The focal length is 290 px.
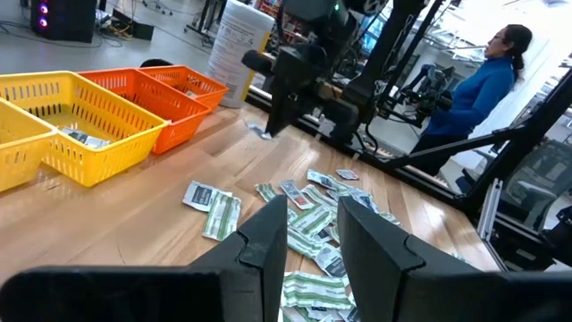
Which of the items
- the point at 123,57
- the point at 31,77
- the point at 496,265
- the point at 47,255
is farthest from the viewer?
the point at 123,57

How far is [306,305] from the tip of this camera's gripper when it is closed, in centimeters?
20.7

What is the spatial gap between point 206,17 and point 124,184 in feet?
18.221

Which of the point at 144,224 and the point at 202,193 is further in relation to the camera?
the point at 202,193

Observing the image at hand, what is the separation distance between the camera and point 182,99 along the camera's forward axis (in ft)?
1.514

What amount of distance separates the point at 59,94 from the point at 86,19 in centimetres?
366.8

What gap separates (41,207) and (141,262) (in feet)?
0.340

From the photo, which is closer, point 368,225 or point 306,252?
point 368,225

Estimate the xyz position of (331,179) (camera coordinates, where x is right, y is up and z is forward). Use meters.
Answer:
(0.083, -0.029, 0.555)

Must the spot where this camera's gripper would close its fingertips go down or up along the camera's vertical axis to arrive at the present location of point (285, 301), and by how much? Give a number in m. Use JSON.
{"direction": "down", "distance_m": 0.112}

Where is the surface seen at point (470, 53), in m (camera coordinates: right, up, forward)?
(2.189, 1.330, 3.433)

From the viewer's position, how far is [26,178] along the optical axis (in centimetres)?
26.3

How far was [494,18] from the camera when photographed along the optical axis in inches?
140.51

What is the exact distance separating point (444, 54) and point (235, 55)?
3705 millimetres

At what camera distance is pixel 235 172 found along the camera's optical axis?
44.5cm

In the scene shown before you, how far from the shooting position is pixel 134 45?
389.8 centimetres

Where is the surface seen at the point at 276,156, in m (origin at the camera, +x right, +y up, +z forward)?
(-0.021, 0.016, 0.557)

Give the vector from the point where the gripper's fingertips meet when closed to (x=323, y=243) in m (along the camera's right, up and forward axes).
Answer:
(0.036, -0.084, 0.265)

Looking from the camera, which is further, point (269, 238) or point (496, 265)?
point (496, 265)

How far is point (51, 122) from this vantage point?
1.161 feet

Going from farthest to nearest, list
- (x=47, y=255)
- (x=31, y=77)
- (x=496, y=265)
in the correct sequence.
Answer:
(x=496, y=265) > (x=31, y=77) > (x=47, y=255)

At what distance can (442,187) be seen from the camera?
2.537ft

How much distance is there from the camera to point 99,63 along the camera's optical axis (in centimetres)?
289.9

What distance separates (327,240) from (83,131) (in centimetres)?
34.7

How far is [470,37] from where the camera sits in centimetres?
364.7

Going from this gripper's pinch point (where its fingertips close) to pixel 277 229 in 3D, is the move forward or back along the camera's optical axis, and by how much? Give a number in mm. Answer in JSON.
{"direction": "back", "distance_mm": 32}

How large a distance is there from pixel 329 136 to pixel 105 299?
2.397 ft
